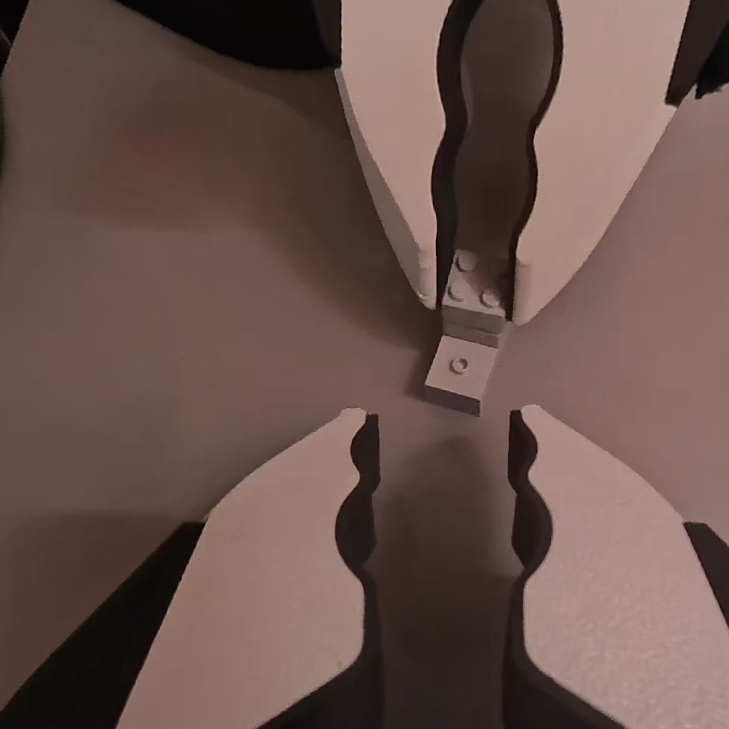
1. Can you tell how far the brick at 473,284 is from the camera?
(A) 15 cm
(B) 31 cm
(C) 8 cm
(A) 15 cm
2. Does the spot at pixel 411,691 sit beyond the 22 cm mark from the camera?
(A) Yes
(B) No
(B) No
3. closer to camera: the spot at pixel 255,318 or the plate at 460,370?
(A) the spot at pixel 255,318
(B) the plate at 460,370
(B) the plate at 460,370
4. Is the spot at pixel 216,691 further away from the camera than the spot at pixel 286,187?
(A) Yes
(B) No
(B) No
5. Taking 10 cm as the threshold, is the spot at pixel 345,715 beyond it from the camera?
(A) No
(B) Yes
(A) No
